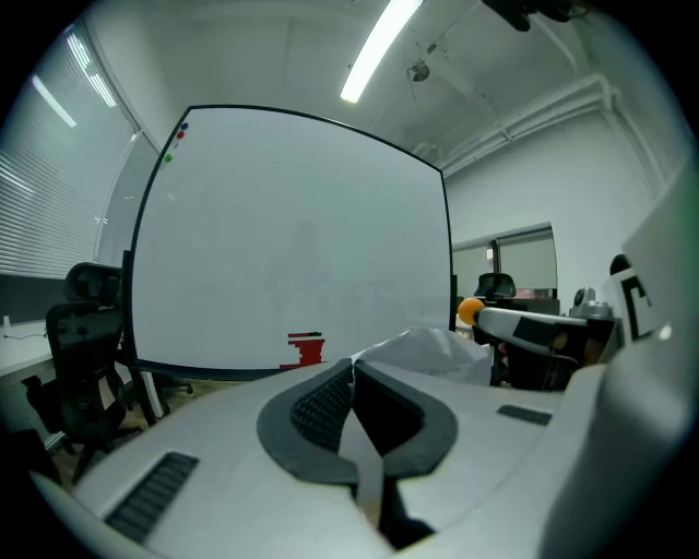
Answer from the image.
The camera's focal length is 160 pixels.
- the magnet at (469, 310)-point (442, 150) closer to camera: the magnet at (469, 310)
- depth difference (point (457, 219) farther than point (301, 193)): 178.1 centimeters
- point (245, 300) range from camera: 38.7 centimeters
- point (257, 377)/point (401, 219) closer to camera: point (257, 377)
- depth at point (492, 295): 102.1 centimeters
